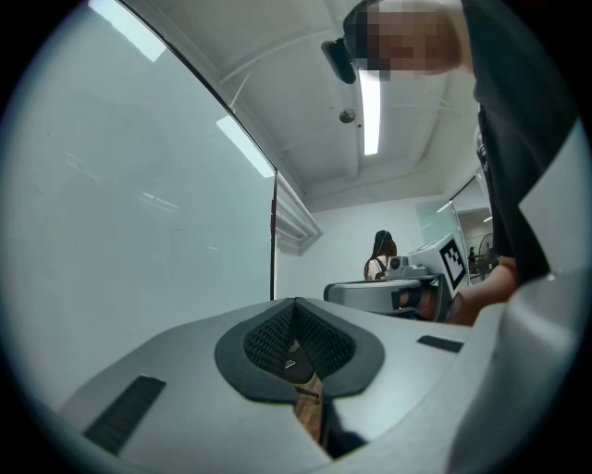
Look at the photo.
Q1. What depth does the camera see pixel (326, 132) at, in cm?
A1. 195.0 cm

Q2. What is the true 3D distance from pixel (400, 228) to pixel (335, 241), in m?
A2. 1.286 m

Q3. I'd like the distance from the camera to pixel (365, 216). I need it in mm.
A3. 2638 mm

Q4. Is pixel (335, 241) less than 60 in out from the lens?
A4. no

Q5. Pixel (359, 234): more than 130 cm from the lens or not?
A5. yes

